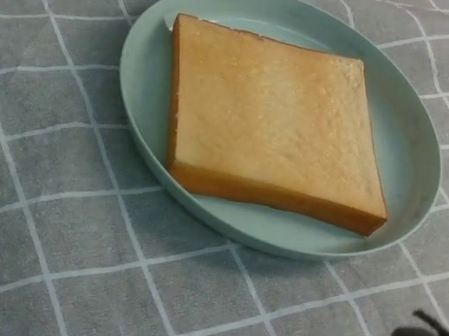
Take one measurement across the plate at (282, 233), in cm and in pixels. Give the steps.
True span ~ 18.0 cm
Edge pixels: (128, 35), (426, 214)
Span in pixels = sqrt((426 - 128)**2 + (214 - 35)**2) = 348 px
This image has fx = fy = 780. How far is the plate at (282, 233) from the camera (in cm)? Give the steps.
Distance from the camera = focal length * true span / span in pixels = 780 * 18.0 / 348 = 40.3 cm
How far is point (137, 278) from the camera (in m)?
0.351
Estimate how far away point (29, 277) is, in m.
0.331
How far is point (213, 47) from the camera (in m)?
0.415
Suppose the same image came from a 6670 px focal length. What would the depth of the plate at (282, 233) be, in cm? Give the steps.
Distance from the camera = focal length * true span / span in pixels = 6670 * 18.0 / 348 = 345.0 cm
